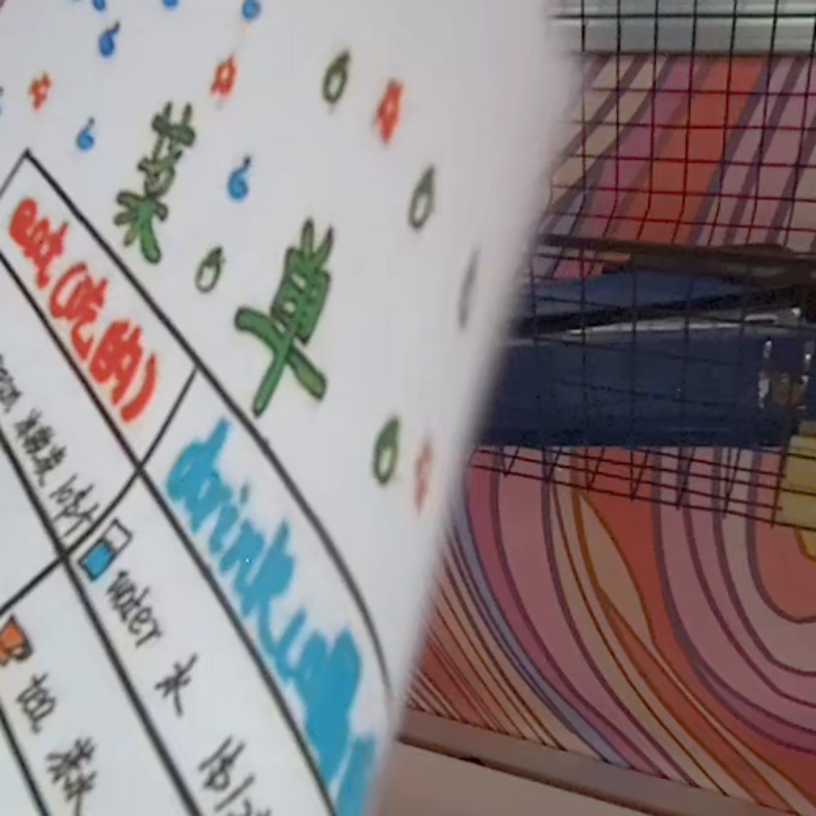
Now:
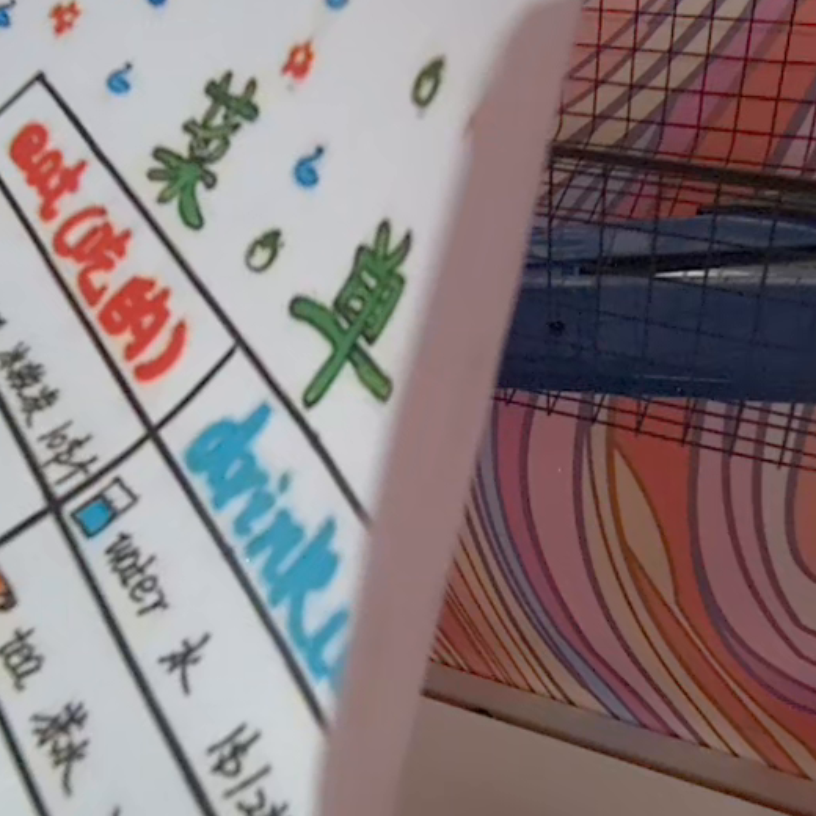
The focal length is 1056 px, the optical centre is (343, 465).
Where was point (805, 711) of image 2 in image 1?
[788, 747]
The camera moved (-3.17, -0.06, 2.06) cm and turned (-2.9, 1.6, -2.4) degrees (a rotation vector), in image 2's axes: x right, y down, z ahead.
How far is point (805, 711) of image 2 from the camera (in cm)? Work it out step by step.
Match in image 1: (788, 747)
Lens distortion: small, but non-square pixels can throw off triangulation
Estimated depth ≈ 62.3 cm
